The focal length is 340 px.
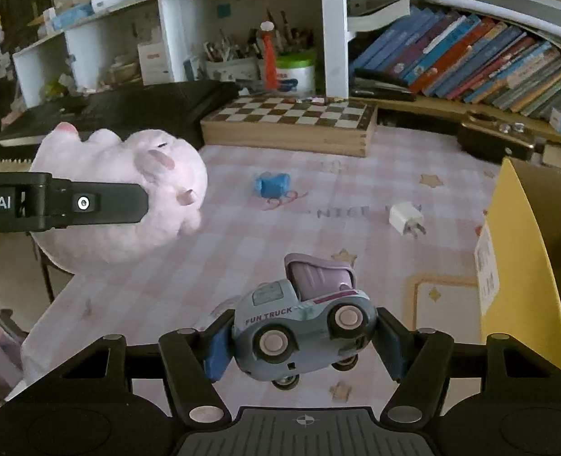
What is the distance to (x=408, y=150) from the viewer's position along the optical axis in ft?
1.667

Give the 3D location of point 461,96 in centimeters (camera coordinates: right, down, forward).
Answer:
(36.1, -27.0, 57.5)

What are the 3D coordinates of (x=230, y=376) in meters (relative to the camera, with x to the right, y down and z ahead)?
(-0.041, 0.116, 0.247)

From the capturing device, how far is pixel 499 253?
0.775 ft

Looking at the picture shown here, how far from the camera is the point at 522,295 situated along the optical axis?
0.174m

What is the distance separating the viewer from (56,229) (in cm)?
13.6

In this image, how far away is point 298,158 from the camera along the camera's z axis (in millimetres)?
508

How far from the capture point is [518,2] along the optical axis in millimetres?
454

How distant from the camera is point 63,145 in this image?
0.148 m

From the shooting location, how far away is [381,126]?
58.5 centimetres

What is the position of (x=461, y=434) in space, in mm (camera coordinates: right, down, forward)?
(30, 36, 44)

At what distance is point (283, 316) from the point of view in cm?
11.2

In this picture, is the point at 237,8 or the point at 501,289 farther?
the point at 237,8

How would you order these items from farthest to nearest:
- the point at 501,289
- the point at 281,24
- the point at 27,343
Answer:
the point at 281,24
the point at 27,343
the point at 501,289

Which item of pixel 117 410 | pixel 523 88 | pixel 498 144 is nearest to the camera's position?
pixel 117 410

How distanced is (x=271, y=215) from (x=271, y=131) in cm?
18.2

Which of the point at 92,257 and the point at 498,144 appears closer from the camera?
the point at 92,257

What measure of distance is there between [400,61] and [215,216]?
477mm

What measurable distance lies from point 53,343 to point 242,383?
20.9 centimetres

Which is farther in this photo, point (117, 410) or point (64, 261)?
point (64, 261)

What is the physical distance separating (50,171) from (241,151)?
42.2 centimetres

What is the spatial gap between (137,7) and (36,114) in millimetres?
483

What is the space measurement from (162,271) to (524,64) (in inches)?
28.16
